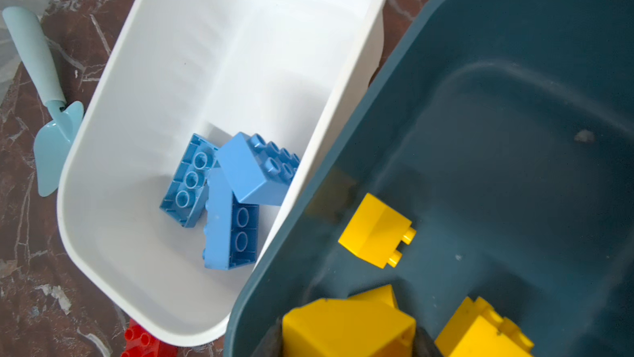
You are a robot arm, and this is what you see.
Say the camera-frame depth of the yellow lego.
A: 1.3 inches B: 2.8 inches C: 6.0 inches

B

